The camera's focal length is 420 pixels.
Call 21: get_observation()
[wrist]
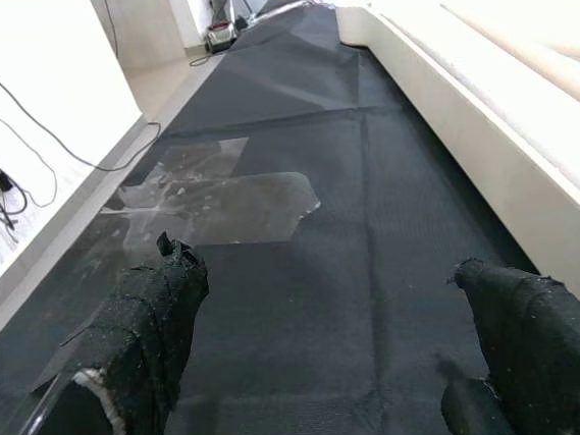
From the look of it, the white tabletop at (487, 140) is 17.7 cm from the camera.
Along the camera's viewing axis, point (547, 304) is 7.1 cm out.
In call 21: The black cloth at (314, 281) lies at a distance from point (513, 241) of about 7.9 cm.
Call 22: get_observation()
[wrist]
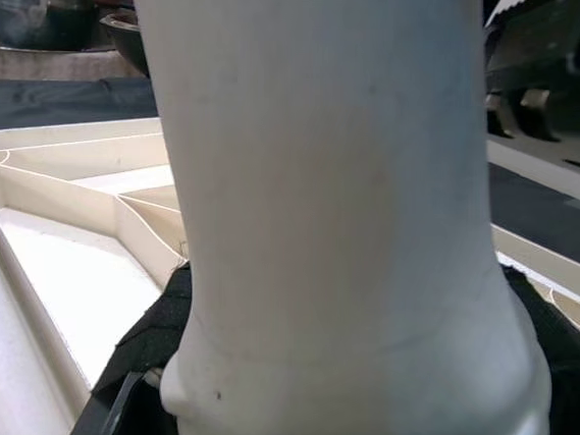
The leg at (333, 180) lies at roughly 6.0 cm from the camera.
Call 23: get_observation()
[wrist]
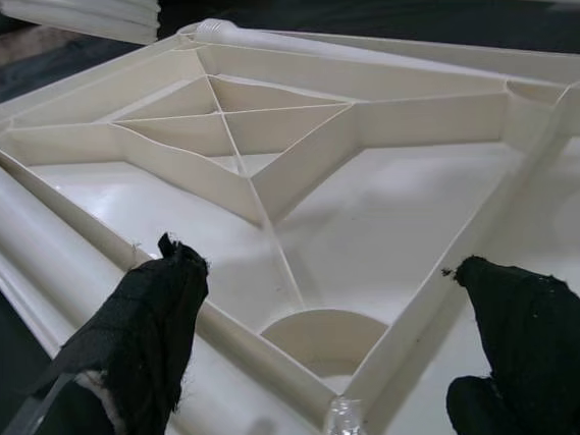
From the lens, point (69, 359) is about 6.2 cm away.
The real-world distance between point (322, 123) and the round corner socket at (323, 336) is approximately 14.9 cm.
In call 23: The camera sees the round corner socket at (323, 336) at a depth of 15.2 cm.
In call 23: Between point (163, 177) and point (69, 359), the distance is 24.2 cm.
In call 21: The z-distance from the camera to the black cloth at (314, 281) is 17.1 cm.
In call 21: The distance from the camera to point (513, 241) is 15.6 cm.
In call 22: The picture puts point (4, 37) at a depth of 87.1 cm.
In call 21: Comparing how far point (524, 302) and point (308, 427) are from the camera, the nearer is point (524, 302).
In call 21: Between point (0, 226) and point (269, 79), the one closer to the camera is point (269, 79).
